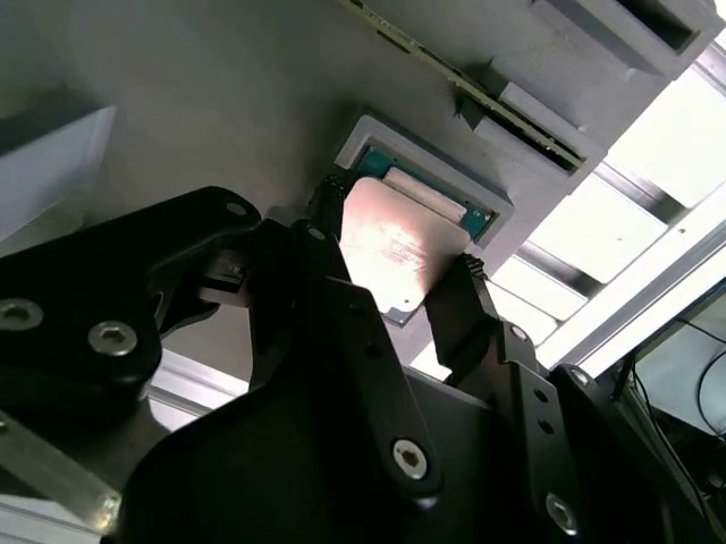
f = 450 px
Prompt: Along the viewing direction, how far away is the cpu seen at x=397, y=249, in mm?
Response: 146mm

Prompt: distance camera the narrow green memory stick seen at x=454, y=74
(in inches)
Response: 4.7in

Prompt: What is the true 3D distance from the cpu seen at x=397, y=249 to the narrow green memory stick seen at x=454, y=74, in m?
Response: 0.054m

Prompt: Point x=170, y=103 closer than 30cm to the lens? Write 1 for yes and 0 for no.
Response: 1

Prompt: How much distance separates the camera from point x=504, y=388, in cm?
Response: 9.5cm

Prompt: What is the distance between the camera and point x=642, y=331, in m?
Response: 0.193m

